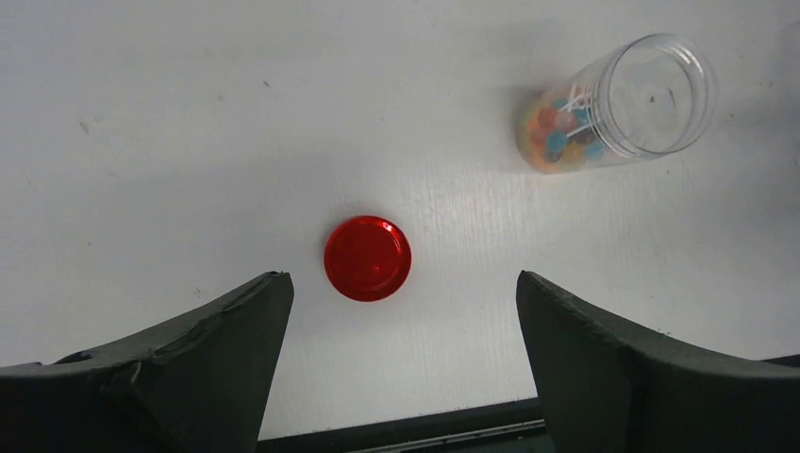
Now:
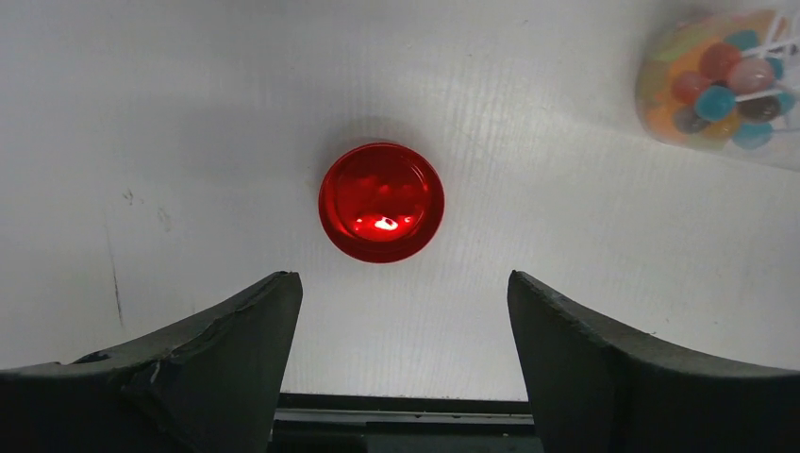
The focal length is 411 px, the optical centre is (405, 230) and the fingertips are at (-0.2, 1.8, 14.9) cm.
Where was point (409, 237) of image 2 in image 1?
[393, 276]
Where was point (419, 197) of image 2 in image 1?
[392, 247]
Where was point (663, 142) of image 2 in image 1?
[548, 173]
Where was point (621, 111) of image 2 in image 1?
[513, 161]
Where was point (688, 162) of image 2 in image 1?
[569, 181]
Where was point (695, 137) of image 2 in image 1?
[560, 164]
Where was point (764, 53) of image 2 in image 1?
[570, 107]
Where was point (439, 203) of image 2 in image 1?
[407, 249]
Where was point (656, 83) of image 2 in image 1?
[524, 138]
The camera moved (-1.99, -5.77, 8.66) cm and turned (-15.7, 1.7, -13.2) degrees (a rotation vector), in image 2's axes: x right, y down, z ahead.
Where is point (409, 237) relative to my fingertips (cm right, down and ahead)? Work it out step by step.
Match in image 1: (393, 276)
Lens distortion: small
Corrected for the turn = (393, 276) rotated by (15.7, -1.7, 13.2) degrees = (383, 158)
Parallax in y = 158 - 237 = -79 px
Pixels from centre = 158 - 230 = -72 px
Depth = (focal length * move down - pixels from centre * move ahead) / parallax = (411 * (-5.77) - (-72) * 8.66) / (-79) = (-2371.47 - (-623.52)) / (-79) = -1747.95 / (-79) = 22.1 cm
Right of the camera = (x - centre x) * depth / focal length = (409 - 405) * 22.1 / 411 = 0.2 cm
Down from the camera = (y - centre y) * depth / focal length = (237 - 230) * 22.1 / 411 = 0.4 cm
Offset = (right, down, depth) - fingertips = (0.2, 0.4, 22.1) - (-0.2, 1.8, 14.9) = (0.4, -1.4, 7.2) cm
Between the fingers? no
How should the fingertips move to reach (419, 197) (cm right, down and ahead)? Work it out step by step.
Match in image 1: (392, 247)
Lens distortion: small
Corrected for the turn = (392, 247) rotated by (15.7, -1.7, 13.2) degrees = (389, 129)
Parallax in y = 129 - 197 = -68 px
Pixels from centre = 129 - 230 = -101 px
Depth = (focal length * move down - pixels from centre * move ahead) / parallax = (411 * (-5.77) - (-101) * 8.66) / (-68) = (-2371.47 - (-874.66)) / (-68) = -1496.81 / (-68) = 22.0 cm
Right of the camera = (x - centre x) * depth / focal length = (419 - 405) * 22.0 / 411 = 0.7 cm
Down from the camera = (y - centre y) * depth / focal length = (197 - 230) * 22.0 / 411 = -1.8 cm
Offset = (right, down, depth) - fingertips = (0.7, -1.8, 22.0) - (-0.2, 1.8, 14.9) = (0.9, -3.6, 7.1) cm
Between the fingers? no
